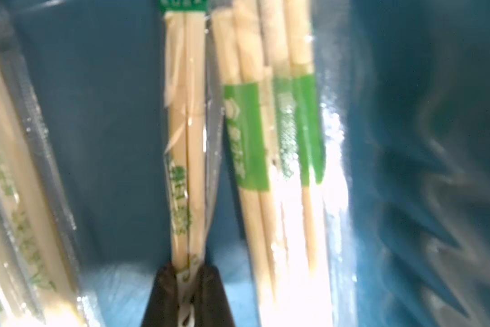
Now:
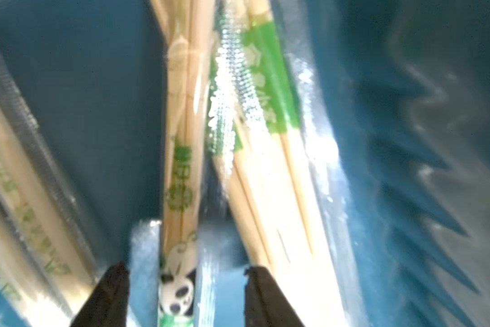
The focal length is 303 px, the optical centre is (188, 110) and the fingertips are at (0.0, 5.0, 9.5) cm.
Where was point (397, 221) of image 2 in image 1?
[400, 292]
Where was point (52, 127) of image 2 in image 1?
[61, 140]
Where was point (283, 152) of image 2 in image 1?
[302, 202]
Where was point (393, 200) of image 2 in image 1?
[399, 270]
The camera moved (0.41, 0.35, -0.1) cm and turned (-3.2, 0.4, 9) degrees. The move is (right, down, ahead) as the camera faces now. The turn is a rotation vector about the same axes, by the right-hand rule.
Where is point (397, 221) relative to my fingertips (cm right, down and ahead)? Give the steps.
In image 1: (400, 292)
Lens distortion: small, but non-square pixels can throw off triangulation
Depth by eye: about 9.0 cm
Right of the camera: about 6.2 cm
Down from the camera: about 3.1 cm
From the fingertips = (right, down, depth) - fingertips = (6.2, 3.1, 9.0) - (0.0, 5.0, 9.5) = (6.2, -1.9, -0.5) cm
Between the fingers? no
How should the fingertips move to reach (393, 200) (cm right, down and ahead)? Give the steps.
In image 1: (399, 270)
Lens distortion: small
Without the rotation = (399, 270) rotated by (3.2, -0.4, -9) degrees = (411, 215)
Shift in x = 411 - 393 = 18 px
Pixels from centre = 411 - 188 = 223 px
Depth = (focal length * move right - pixels from centre * move ahead) / shift = (303 * 0.41 - 223 * (-0.1)) / 18 = (124.23 - (-22.3)) / 18 = 146.53 / 18 = 8.1 cm
Right of the camera = (x - centre x) * depth / focal length = (393 - 188) * 8.1 / 303 = 5.5 cm
Down from the camera = (y - centre y) * depth / focal length = (200 - 110) * 8.1 / 303 = 2.4 cm
From the fingertips = (right, down, depth) - fingertips = (5.5, 2.4, 8.1) - (0.0, 5.0, 9.5) = (5.5, -2.6, -1.4) cm
Between the fingers? no
